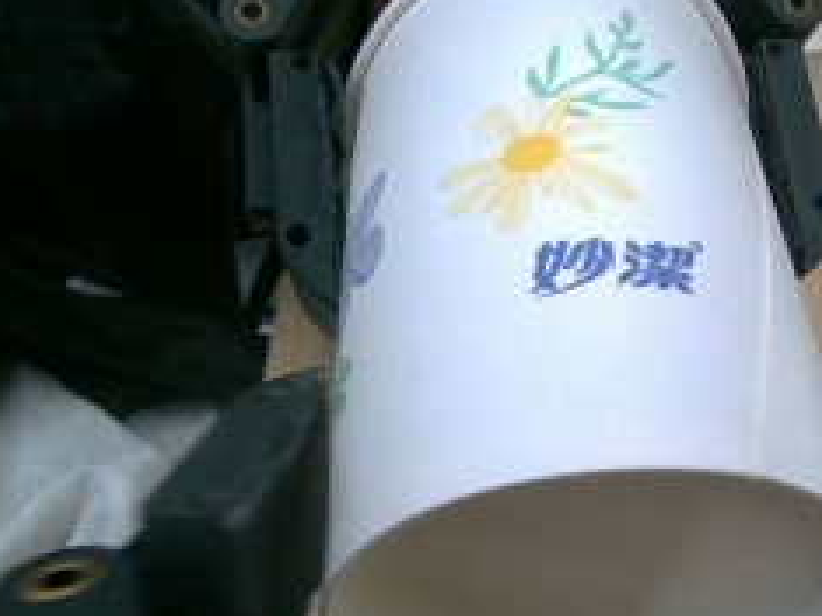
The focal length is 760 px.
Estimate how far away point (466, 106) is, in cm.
8.1
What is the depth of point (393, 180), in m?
0.082
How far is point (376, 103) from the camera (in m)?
0.092
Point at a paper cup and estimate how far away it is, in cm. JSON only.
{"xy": [582, 365], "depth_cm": 6.2}
